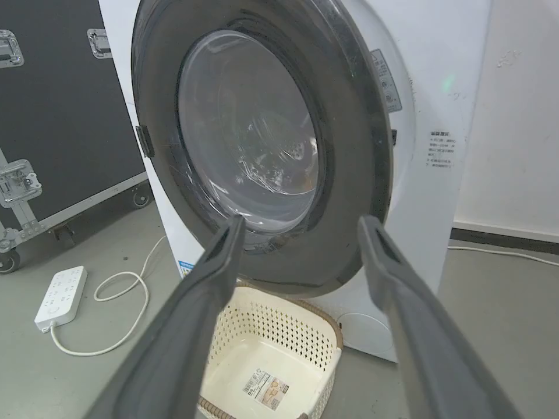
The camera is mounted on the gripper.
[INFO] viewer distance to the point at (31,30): 877 mm
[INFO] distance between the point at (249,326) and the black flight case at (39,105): 985 mm
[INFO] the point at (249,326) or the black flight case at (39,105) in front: the point at (249,326)
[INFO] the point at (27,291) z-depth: 949 mm
